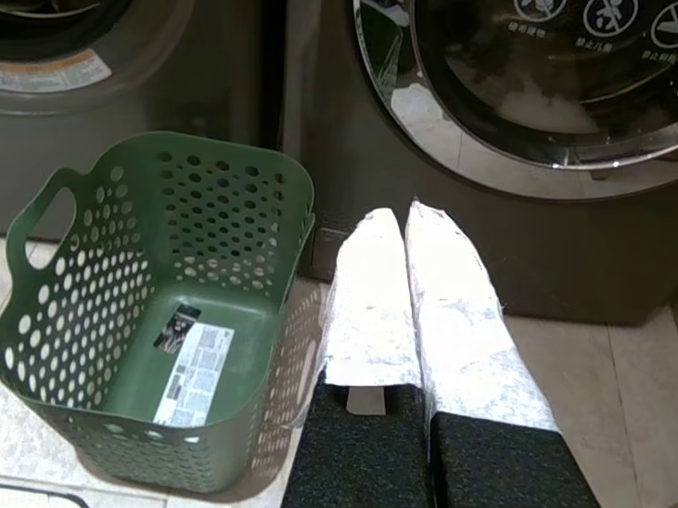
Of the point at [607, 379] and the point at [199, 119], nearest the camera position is the point at [199, 119].
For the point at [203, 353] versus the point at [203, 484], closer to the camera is the point at [203, 484].
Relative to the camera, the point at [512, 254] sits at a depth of 0.916 m.
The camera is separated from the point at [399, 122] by 0.748 m.
